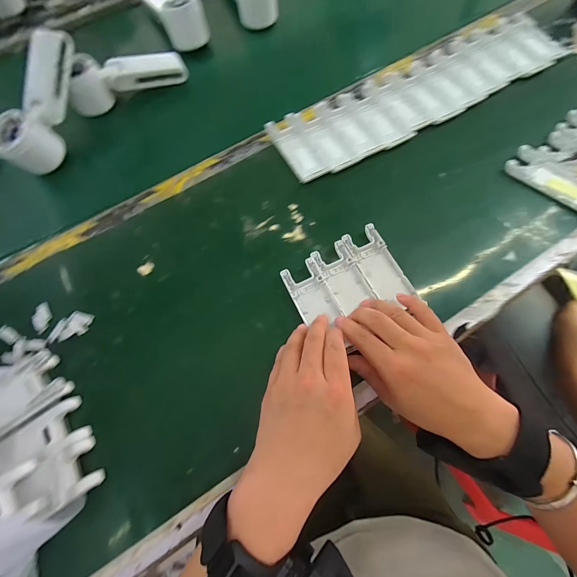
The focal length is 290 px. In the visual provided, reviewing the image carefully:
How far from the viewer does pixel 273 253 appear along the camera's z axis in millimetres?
330

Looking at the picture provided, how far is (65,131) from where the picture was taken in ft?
1.317

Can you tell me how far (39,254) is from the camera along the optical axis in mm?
345

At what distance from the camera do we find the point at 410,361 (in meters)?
0.226

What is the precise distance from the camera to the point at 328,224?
34.0 cm

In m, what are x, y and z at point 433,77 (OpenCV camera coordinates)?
(0.205, -0.299, 0.416)

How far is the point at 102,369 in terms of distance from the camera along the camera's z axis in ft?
0.922

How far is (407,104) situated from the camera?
0.397 metres

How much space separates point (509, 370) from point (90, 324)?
1.826 ft

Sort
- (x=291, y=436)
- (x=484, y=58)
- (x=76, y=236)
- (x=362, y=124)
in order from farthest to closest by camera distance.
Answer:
(x=484, y=58), (x=362, y=124), (x=76, y=236), (x=291, y=436)

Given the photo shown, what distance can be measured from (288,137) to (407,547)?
46.4cm

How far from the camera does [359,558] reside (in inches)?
10.42

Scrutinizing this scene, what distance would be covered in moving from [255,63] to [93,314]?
0.519m

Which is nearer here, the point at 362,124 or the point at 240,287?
the point at 240,287

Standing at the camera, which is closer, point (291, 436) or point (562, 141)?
point (291, 436)

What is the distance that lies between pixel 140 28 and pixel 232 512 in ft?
3.125

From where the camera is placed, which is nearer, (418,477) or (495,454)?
(495,454)

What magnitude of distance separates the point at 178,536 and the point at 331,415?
0.170 m

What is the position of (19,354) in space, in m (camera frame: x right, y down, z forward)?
(-0.270, 0.066, 0.295)

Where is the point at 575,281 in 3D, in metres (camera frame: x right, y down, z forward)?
(0.391, -0.010, 0.400)

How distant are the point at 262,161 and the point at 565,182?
361 mm

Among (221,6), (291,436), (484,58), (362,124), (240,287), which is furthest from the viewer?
(221,6)

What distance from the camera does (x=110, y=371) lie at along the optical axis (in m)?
0.280
